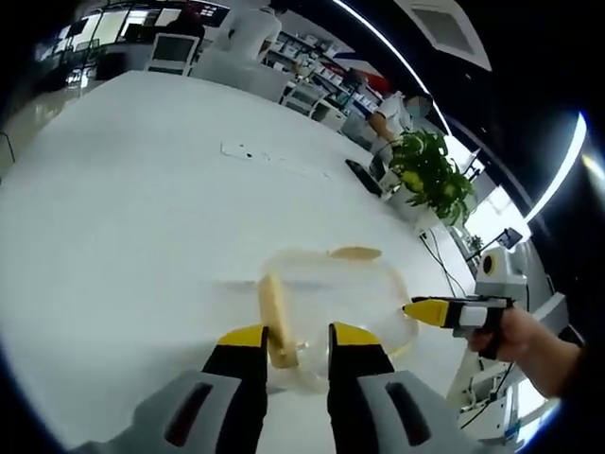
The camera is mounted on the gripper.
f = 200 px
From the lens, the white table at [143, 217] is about 16.5 centimetres away.
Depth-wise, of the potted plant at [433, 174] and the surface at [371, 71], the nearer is the potted plant at [433, 174].
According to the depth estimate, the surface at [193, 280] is 16.3 centimetres from the camera.
